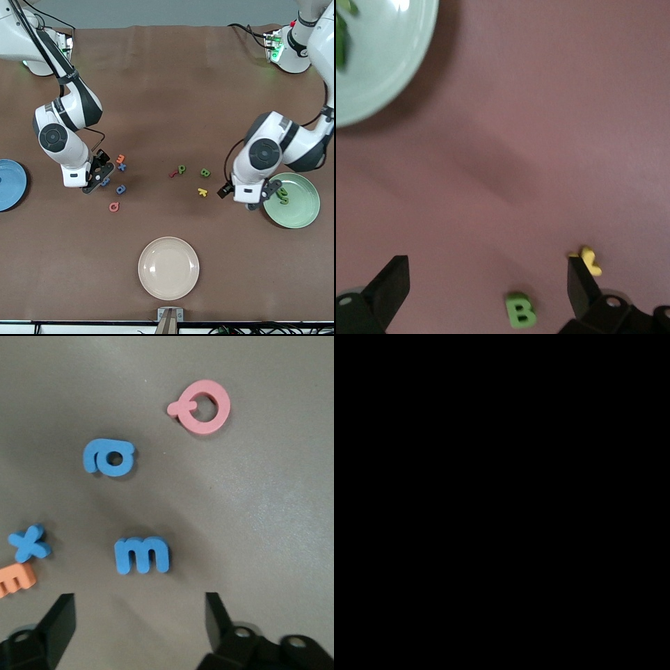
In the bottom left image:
Prompt: Let me know the depth of the orange letter @ (11,582).
Response: 19.5 cm.

Prompt: Along the tool's pointing axis, how far past the tip is the pink letter @ (200,406)?
Response: 2.4 cm.

Prompt: How far do you have to raise or lower the gripper, in its own frame, to point straight at the pink letter @ (200,406)?
Response: Up 12.1 cm.

Prompt: Is the robot's tool lined up with the orange letter @ (11,582), allowing 5 cm of error?
Response: No.

Prompt: By how much, and which way, is the pink letter @ (200,406) off to the side of the gripper?
Response: Right 3.9 cm.

